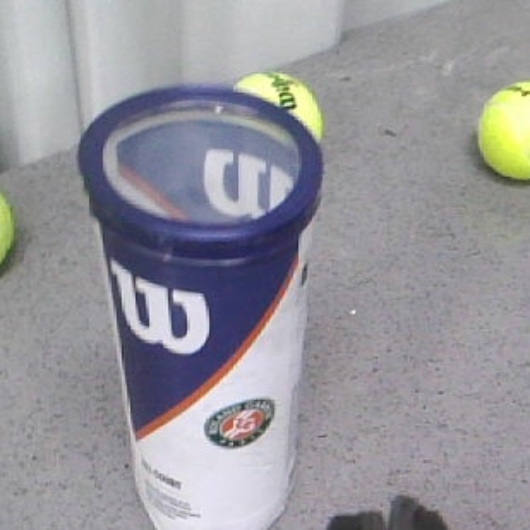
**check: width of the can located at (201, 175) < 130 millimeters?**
Yes.

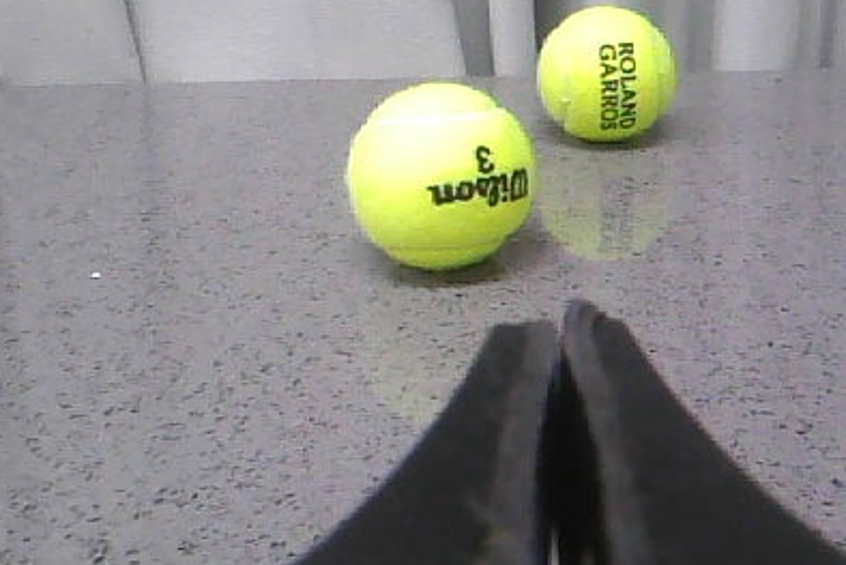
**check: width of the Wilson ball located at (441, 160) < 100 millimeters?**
Yes.

